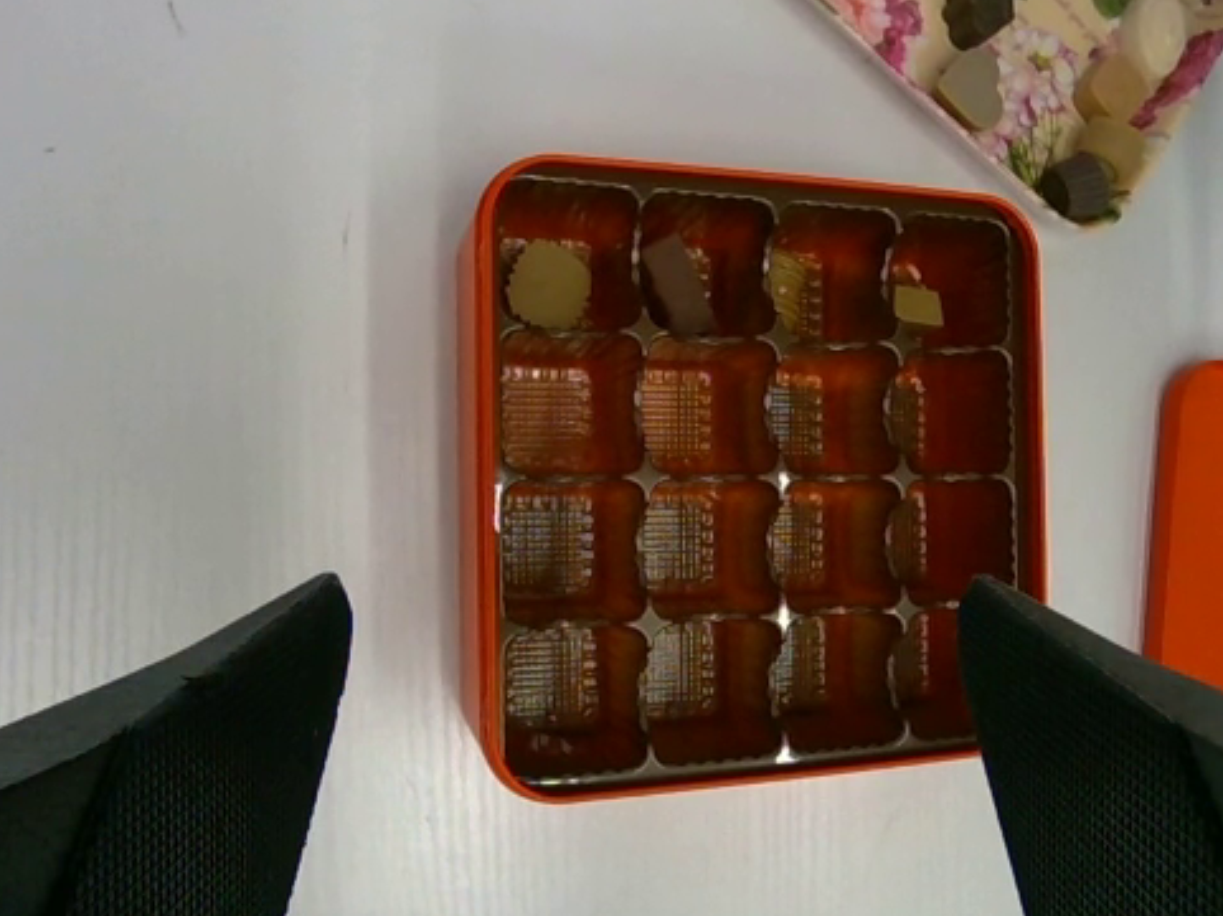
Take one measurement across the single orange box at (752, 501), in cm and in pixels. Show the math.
Actual size ≈ 18.0 cm
Opposite edges: (747, 172), (757, 779)
Size in pixels = √((757 - 747)² + (779 - 172)²) = 607 px
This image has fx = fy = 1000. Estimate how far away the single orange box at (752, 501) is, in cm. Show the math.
Distance from the camera = focal length · actual size / size in pixels = 1000 · 18.0 / 607 = 29.7 cm
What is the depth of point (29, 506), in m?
0.28
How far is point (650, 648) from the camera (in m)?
0.32
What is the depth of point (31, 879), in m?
0.07
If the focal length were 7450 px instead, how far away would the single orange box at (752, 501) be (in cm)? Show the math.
Distance from the camera = focal length · actual size / size in pixels = 7450 · 18.0 / 607 = 220.9 cm
